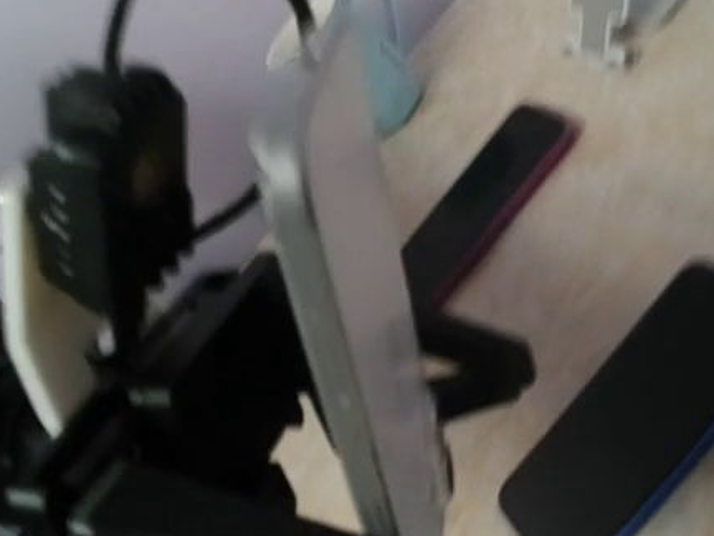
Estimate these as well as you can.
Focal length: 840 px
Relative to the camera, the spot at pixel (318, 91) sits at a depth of 14.0 cm.
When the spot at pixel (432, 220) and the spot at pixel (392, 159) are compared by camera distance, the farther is the spot at pixel (392, 159).
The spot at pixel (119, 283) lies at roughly 18.6 cm from the camera.
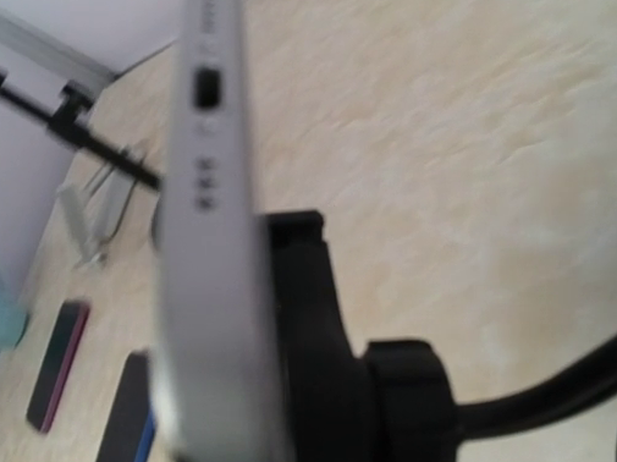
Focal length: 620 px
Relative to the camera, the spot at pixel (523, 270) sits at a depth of 28.4 cm.
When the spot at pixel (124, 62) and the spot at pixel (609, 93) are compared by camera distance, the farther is the spot at pixel (124, 62).
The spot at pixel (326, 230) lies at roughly 40.4 cm from the camera.
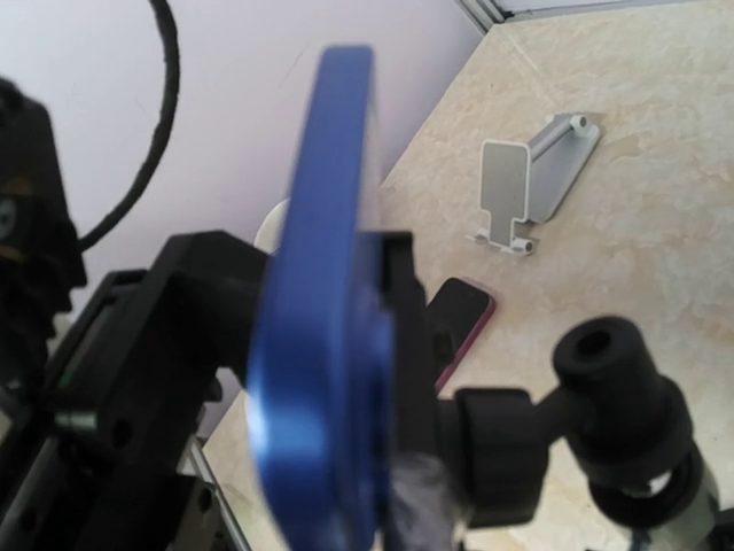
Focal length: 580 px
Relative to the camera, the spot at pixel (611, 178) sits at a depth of 47.7 cm.
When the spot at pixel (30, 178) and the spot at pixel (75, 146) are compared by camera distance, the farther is the spot at pixel (75, 146).
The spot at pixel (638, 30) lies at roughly 54.9 cm from the camera.
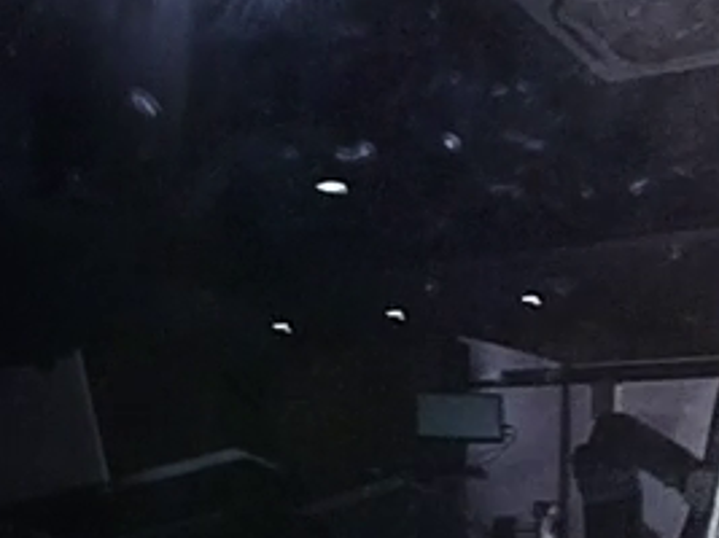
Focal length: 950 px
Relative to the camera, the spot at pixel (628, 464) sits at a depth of 6.3 cm.
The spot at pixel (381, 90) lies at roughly 5.3 cm from the camera.
